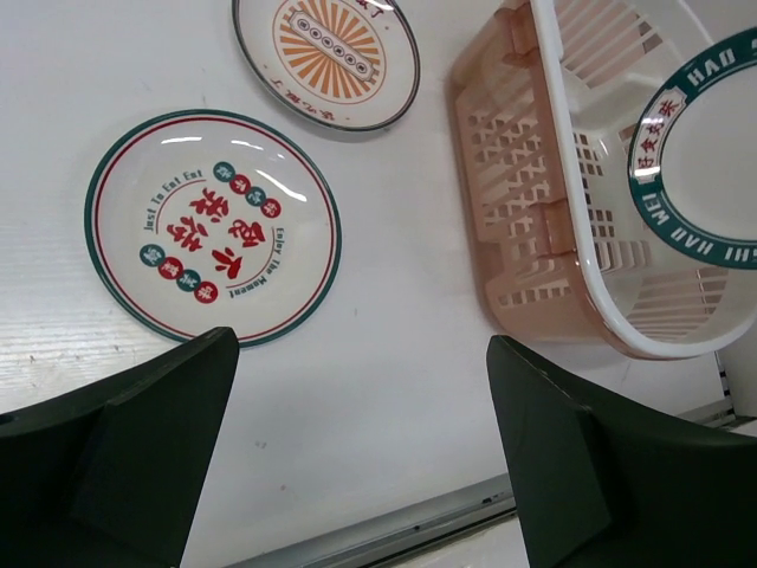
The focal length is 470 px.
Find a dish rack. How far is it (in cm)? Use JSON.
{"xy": [550, 88], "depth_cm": 37.8}
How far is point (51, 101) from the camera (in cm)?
34.8
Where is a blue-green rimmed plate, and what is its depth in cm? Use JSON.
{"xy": [211, 218], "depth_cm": 38.6}
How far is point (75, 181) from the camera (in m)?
0.347
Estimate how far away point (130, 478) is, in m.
0.089
